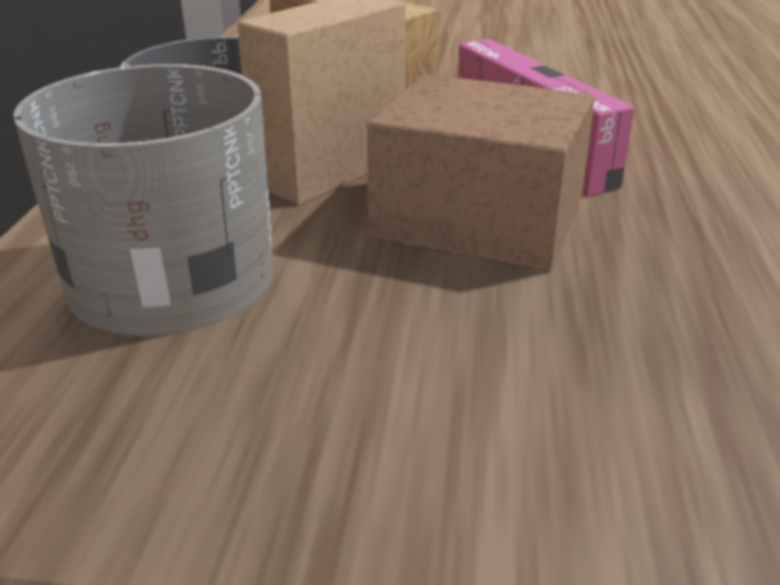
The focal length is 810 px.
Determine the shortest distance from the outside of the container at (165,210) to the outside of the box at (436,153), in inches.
1.5
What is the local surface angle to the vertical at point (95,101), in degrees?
1
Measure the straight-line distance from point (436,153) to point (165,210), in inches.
3.9
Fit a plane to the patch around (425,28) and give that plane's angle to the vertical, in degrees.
0
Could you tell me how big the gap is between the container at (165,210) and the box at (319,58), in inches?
1.3
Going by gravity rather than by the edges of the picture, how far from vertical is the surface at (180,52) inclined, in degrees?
1
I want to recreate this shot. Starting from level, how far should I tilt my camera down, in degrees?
33
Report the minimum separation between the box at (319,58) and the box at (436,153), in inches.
0.8
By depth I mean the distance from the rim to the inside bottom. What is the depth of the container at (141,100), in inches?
2.5
